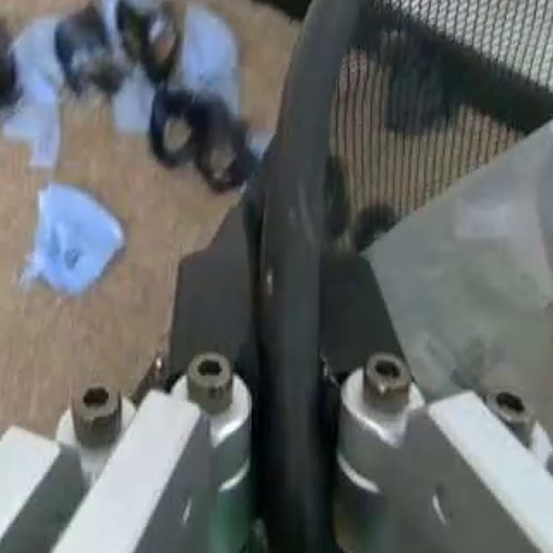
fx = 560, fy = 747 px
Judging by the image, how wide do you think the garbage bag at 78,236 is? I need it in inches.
Just about 2.2 in.
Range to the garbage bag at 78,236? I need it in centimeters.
It's 38.6 cm away.
